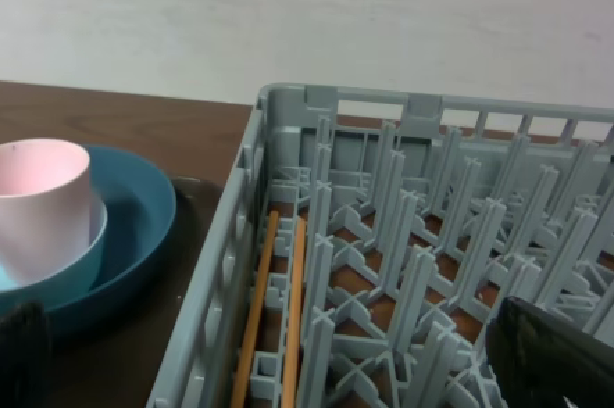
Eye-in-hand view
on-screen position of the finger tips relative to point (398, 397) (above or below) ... above
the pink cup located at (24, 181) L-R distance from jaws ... left by 17 centimetres
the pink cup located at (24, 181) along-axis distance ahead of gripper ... 21 centimetres
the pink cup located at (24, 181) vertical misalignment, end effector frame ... down by 6 centimetres
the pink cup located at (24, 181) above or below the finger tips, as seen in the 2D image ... above
